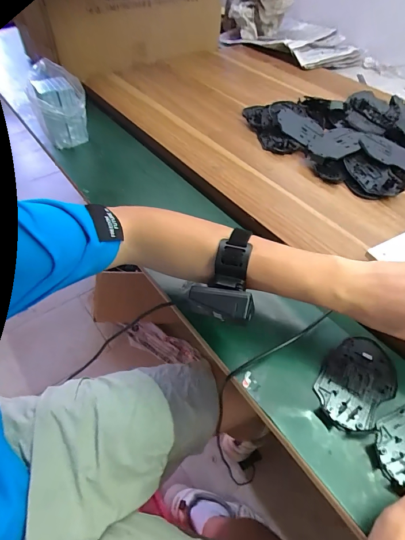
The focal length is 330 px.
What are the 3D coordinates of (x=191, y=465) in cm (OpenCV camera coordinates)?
(-3.3, 57.9, 98.7)

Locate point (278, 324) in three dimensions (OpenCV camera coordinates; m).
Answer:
(0.099, 0.071, 0.434)

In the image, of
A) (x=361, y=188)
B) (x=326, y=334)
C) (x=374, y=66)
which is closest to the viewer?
(x=326, y=334)

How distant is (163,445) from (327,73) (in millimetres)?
975

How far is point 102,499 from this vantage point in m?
0.452

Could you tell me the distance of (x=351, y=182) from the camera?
0.570 meters

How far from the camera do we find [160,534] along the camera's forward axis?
0.465 meters

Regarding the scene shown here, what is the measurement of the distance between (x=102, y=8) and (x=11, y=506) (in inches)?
38.47

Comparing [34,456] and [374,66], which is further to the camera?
[374,66]

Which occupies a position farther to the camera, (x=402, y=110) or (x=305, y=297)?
(x=402, y=110)

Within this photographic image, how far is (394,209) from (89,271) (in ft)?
1.565

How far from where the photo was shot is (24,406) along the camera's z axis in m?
0.500

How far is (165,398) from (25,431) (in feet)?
0.647

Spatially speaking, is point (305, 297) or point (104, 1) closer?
point (305, 297)

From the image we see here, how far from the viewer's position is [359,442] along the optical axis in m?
0.338

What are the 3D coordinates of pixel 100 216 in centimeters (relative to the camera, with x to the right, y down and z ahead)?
(-11.1, -5.9, 36.5)

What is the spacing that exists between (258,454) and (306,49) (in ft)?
3.737

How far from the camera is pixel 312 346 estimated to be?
0.405 metres

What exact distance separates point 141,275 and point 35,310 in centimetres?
48.4

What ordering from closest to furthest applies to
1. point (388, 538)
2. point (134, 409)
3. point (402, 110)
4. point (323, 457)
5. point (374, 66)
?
point (388, 538) → point (323, 457) → point (134, 409) → point (402, 110) → point (374, 66)

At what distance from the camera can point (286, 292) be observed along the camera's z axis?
358mm

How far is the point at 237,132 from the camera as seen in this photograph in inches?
27.02

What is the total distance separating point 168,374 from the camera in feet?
1.725
